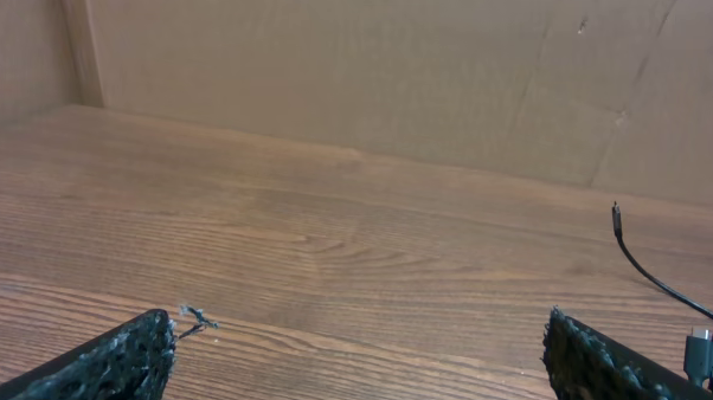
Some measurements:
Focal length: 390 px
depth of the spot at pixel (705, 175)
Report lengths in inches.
22.6 in or so.

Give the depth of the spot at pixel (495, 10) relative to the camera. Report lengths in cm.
Maybe 51.0 cm.

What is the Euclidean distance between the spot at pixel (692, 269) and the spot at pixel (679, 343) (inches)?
Approximately 6.1 in.

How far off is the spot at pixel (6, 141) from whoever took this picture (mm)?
Approximately 521 mm.

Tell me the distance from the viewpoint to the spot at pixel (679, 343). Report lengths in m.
Around 0.335 m.

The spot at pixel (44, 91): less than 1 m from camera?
yep

